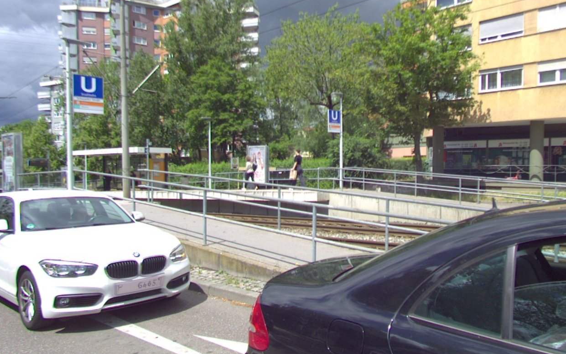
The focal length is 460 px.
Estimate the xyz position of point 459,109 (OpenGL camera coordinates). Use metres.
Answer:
(9.98, 3.69, -25.15)

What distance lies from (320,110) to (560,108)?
27.1 metres

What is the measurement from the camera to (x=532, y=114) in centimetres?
2378

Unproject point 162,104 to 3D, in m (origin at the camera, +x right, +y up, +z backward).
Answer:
(-13.64, 7.96, -52.56)

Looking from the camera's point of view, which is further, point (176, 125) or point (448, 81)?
point (176, 125)

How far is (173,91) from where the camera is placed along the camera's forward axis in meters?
53.5

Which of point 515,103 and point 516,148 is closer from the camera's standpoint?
point 515,103

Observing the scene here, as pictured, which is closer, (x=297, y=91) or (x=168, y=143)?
(x=297, y=91)

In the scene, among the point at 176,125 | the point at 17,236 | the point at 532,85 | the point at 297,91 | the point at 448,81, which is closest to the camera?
the point at 17,236

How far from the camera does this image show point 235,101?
53.9 meters

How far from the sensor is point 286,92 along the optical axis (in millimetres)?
38904

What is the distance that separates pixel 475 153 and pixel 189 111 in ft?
131

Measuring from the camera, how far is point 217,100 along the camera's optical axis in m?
50.3

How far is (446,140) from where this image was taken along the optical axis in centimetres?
3078

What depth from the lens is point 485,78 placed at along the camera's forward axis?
1021 inches

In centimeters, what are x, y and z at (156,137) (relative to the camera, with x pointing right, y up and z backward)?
(-1589, 483, -5838)

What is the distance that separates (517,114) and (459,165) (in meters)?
6.91

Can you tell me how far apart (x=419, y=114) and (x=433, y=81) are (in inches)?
69.8

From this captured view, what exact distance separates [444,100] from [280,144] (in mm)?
30308

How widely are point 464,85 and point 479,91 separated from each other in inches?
152

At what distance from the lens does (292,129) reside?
208 ft

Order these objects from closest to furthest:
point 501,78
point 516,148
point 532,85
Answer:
point 532,85
point 501,78
point 516,148

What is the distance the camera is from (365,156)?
30180 mm
